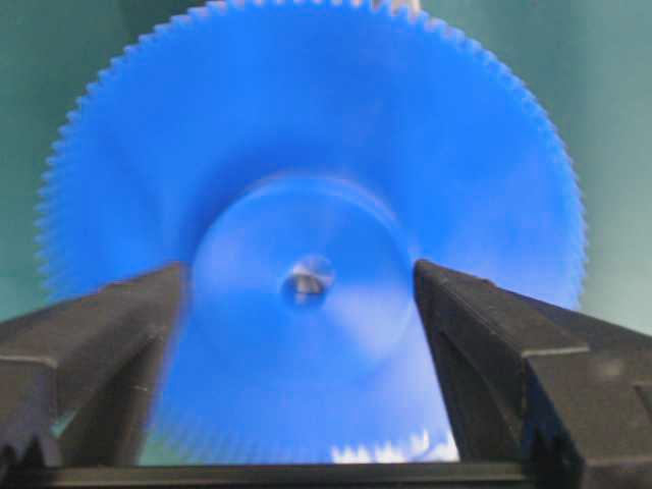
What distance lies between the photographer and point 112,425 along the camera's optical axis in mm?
128

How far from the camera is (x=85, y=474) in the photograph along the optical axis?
0.094 m

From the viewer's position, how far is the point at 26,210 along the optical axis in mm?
264

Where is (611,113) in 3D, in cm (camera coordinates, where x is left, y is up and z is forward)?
(-11.2, 4.8, 24.3)

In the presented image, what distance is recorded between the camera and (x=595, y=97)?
0.792 feet

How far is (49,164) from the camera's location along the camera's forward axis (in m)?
0.245

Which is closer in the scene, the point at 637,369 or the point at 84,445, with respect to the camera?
the point at 637,369

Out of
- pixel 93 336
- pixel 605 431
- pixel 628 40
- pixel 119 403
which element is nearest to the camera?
pixel 605 431

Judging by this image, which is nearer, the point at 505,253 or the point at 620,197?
the point at 505,253

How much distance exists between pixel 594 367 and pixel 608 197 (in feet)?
0.607

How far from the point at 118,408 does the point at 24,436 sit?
42mm

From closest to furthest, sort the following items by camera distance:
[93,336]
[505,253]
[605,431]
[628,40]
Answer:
1. [605,431]
2. [93,336]
3. [505,253]
4. [628,40]

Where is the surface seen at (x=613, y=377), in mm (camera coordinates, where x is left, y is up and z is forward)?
(-42, -19, 90)

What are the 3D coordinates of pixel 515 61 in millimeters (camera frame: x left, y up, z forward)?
(-74, 66, 237)

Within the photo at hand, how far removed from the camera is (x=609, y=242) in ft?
0.868

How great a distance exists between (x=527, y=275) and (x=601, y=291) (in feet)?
0.273

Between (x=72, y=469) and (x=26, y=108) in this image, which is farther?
(x=26, y=108)

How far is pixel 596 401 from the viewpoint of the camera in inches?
3.47

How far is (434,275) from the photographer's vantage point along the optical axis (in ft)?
0.458

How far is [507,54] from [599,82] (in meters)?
0.036

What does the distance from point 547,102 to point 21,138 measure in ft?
0.665

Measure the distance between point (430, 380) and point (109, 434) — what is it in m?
0.119

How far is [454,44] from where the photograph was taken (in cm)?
18.5
